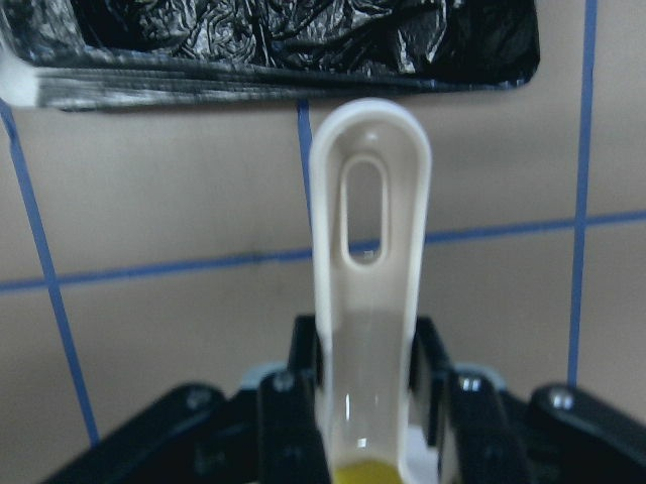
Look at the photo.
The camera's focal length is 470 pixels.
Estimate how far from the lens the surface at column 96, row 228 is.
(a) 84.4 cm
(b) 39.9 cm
b
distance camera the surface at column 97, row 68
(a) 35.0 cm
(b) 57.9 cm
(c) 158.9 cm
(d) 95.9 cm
a
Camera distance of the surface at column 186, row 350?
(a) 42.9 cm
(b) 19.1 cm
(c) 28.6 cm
a
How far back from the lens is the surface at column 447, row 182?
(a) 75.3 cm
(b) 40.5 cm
b
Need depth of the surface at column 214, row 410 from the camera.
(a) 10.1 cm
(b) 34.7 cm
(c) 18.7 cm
a
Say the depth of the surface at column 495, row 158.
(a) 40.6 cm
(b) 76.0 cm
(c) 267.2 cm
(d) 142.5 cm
a
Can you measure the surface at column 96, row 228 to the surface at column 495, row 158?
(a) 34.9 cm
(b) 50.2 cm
a
